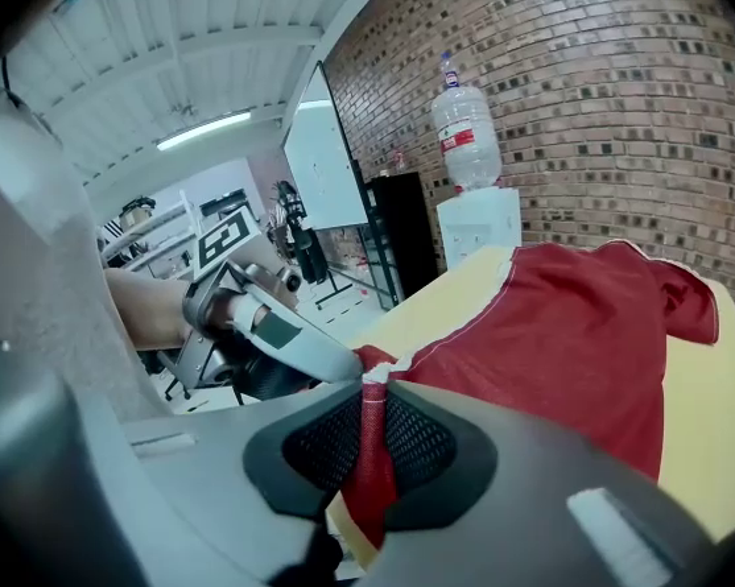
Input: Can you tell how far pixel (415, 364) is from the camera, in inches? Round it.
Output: 9 in.
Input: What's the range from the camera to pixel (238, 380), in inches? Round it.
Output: Around 6 in.
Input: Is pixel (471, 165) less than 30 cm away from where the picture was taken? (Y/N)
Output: N
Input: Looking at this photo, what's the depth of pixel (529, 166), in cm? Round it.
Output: Approximately 69 cm.
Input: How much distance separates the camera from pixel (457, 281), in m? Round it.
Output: Around 0.41 m.
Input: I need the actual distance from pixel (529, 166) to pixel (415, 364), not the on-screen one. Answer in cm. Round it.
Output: Looks like 110 cm.
